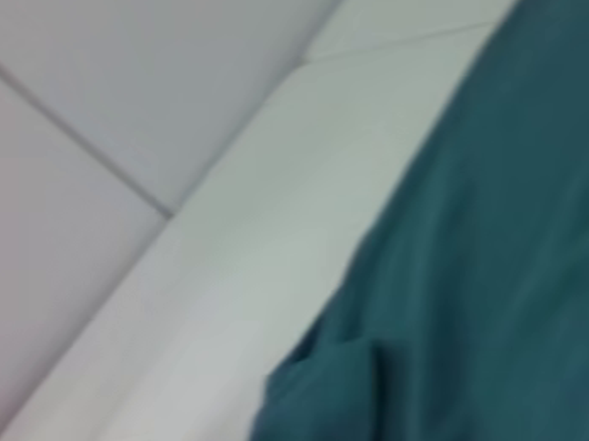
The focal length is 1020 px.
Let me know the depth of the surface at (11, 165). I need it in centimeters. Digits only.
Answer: 86.5
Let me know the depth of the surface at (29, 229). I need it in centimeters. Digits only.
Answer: 87.7
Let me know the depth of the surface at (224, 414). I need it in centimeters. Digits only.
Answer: 60.4
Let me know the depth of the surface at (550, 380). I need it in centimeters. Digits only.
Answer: 40.4
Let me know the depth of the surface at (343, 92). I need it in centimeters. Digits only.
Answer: 80.8
